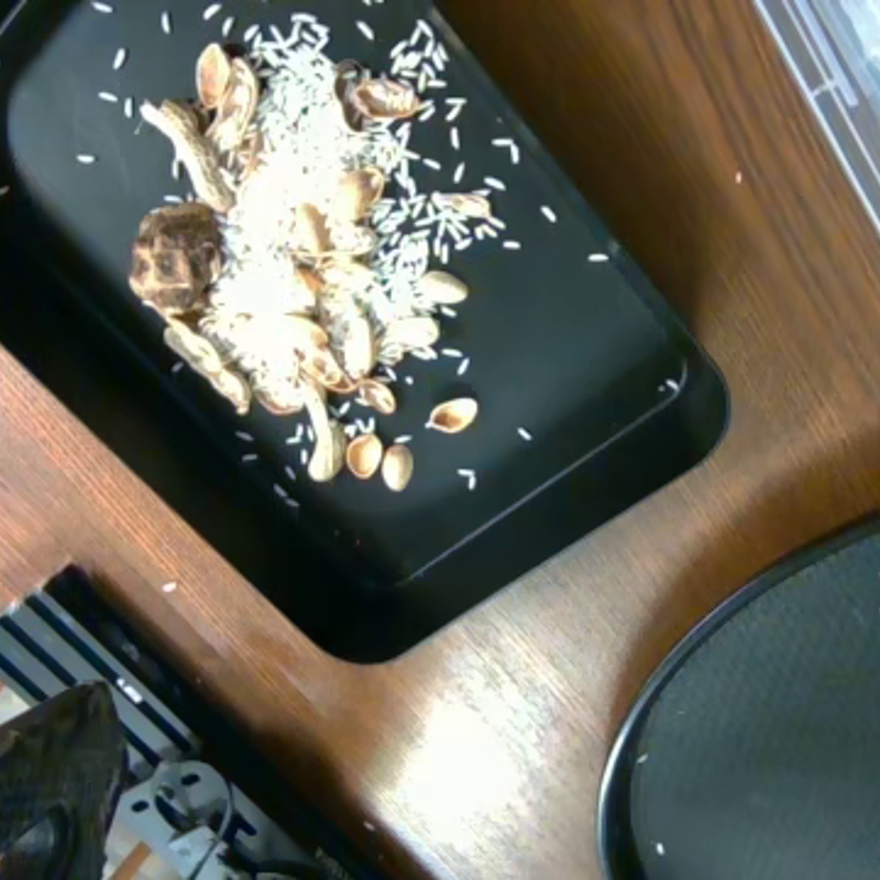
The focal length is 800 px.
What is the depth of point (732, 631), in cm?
33.8
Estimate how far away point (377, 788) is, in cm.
39.7
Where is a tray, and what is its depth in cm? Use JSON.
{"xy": [372, 561], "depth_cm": 34.0}
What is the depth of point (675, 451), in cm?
28.0
